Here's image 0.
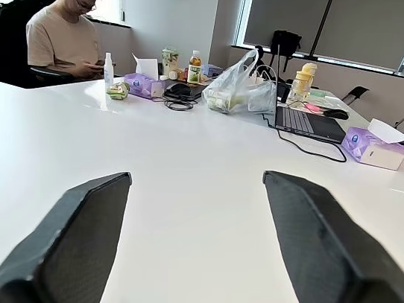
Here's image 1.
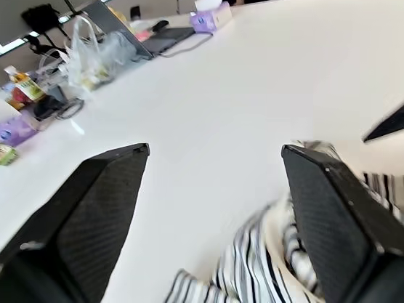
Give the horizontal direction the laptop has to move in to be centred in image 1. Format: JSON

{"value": "right"}

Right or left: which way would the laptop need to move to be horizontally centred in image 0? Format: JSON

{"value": "left"}

